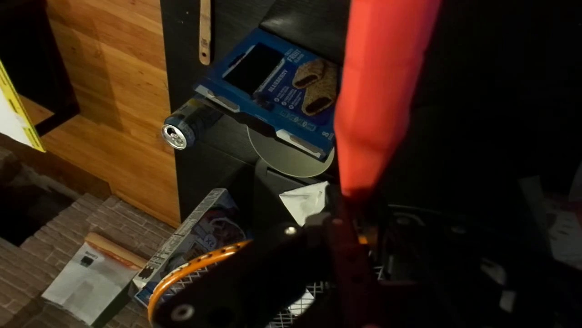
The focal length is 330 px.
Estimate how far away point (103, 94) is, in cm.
229.3
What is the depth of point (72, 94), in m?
2.445
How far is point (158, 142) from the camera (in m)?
2.417
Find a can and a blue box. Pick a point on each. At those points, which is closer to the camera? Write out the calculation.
Can: at (184, 126), depth ≈ 62.8 cm
Blue box: at (271, 84), depth ≈ 49.4 cm
Compare the depths: 49.4 < 62.8
Closer: blue box
